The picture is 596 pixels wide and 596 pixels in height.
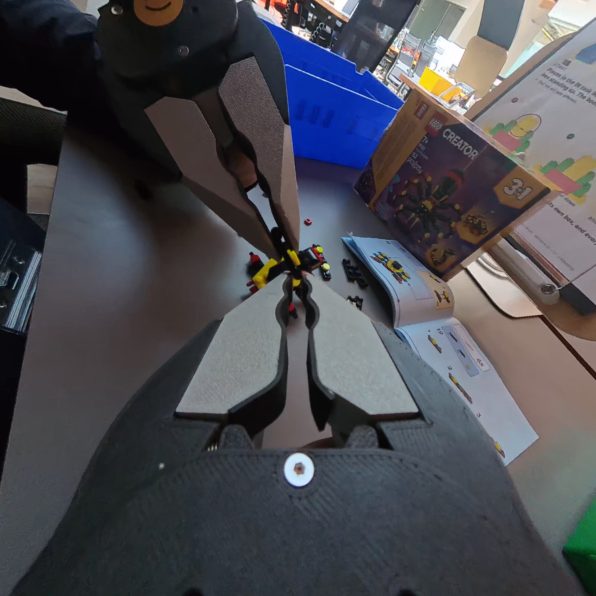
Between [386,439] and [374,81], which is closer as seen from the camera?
[386,439]

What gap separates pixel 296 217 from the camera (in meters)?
0.131

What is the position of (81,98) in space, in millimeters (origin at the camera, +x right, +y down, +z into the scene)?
(-206, -190, 238)

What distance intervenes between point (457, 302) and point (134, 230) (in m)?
0.366

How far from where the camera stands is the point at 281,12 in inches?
154.80

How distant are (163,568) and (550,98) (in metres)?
0.518

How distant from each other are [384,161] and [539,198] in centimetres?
18.6

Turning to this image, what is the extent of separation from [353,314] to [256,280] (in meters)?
0.114

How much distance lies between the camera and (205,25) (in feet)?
0.417

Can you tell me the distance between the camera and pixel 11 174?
0.309 metres

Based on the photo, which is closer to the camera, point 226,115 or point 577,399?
point 226,115

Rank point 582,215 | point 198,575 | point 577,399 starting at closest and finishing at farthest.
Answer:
point 198,575 → point 582,215 → point 577,399

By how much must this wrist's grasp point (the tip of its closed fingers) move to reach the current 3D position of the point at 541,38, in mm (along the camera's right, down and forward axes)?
(4030, -4283, 3990)

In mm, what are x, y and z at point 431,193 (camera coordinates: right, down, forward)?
(165, -129, 309)

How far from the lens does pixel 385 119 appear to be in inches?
15.15

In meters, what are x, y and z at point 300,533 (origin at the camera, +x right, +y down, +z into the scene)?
(0.000, 0.039, 0.042)

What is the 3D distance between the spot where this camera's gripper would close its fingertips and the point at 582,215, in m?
0.351

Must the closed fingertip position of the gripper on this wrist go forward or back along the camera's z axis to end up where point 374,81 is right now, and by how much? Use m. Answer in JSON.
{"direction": "forward", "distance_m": 0.343}

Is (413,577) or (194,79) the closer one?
(413,577)

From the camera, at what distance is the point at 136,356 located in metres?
0.151

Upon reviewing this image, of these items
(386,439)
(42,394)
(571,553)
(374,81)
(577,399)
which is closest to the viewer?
(386,439)

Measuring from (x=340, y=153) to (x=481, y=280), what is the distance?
0.988 feet

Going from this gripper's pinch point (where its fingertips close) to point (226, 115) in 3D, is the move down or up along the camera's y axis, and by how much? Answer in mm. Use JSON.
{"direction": "up", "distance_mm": 81}

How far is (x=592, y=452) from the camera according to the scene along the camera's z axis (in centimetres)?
25.6

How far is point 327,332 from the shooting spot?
3.58 inches

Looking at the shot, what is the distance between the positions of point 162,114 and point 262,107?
5.1 centimetres

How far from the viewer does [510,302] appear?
374 mm
